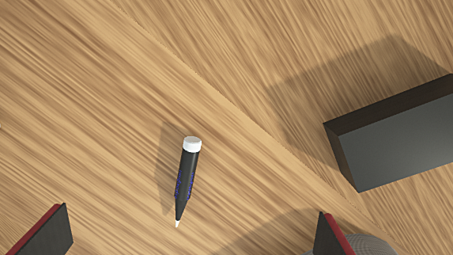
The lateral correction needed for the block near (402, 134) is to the right.
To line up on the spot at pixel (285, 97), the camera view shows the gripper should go up.
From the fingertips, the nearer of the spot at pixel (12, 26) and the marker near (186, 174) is the marker near (186, 174).
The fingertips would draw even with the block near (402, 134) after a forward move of 8.1 cm.
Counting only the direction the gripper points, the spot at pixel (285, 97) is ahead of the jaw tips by 11.3 cm.
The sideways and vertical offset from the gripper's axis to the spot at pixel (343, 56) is 10.0 cm to the right and 5.4 cm up.
